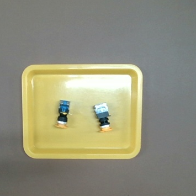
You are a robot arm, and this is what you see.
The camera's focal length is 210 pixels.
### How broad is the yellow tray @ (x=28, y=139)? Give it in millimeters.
Approx. 333 millimetres

